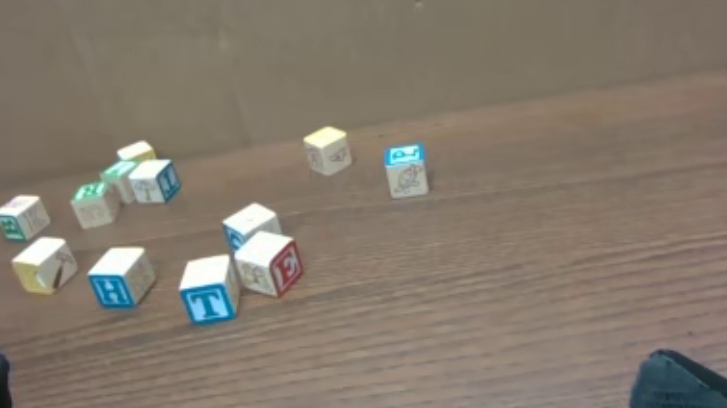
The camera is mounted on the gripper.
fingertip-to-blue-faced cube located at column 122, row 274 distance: 0.365 metres
